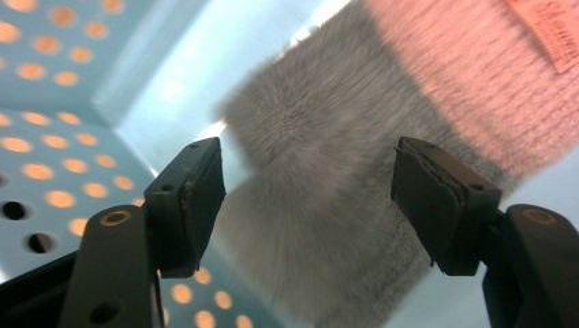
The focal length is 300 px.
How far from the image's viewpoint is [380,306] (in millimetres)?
143

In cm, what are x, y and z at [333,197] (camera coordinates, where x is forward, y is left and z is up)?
(13.7, -2.0, -1.5)

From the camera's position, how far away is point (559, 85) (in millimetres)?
116

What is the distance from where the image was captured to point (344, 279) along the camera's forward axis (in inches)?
5.69

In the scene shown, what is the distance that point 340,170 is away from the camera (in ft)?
0.414

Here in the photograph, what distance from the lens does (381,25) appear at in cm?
13.0

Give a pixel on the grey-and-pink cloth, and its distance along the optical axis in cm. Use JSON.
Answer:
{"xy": [328, 178], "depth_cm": 13.5}

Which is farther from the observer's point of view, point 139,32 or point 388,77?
point 139,32

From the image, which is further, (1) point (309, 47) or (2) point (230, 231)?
(2) point (230, 231)

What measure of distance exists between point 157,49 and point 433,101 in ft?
0.455

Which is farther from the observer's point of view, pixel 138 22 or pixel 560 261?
pixel 138 22

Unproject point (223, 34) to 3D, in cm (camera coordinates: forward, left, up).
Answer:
(14.8, 3.3, 6.5)

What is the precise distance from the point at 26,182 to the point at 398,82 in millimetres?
153

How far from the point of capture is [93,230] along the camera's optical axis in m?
0.065

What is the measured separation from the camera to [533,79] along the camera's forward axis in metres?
0.118

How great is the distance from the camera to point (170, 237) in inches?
2.84

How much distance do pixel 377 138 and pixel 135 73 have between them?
0.434ft

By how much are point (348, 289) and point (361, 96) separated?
0.091m
